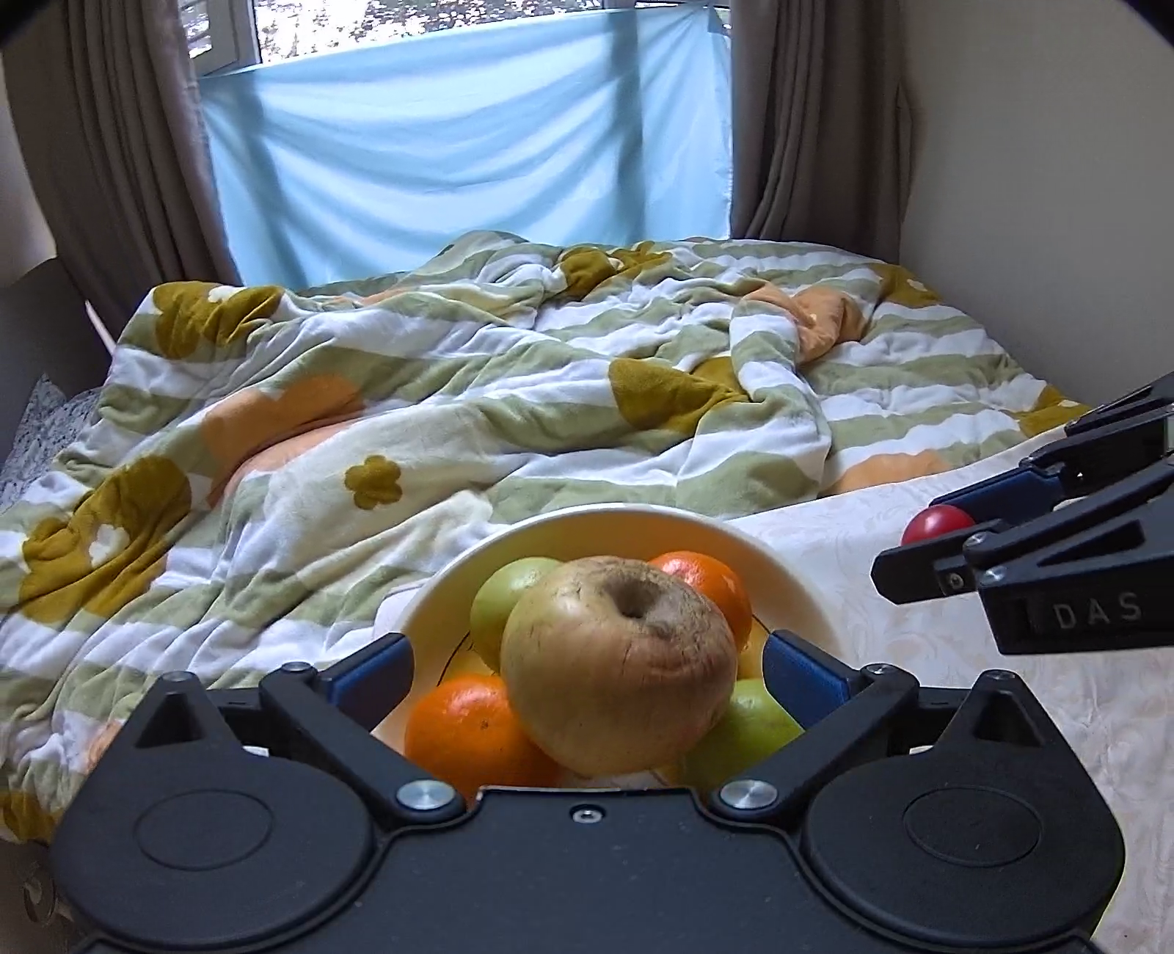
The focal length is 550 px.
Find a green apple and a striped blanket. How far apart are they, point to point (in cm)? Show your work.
Green apple: at (507, 581), depth ≈ 20.8 cm
Striped blanket: at (279, 459), depth ≈ 58.4 cm
Offset in the image plane ≈ 35.2 cm
Depth offset = 58.4 - 20.8 = 37.6 cm
Straight-line distance = sqrt(offset in the image plane^2 + depth offset^2) = sqrt(35.2^2 + 37.6^2) = 51.5 cm
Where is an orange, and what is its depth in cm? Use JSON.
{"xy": [462, 733], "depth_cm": 16.5}
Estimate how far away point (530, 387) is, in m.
0.646
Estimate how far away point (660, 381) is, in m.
0.626
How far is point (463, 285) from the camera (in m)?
0.842
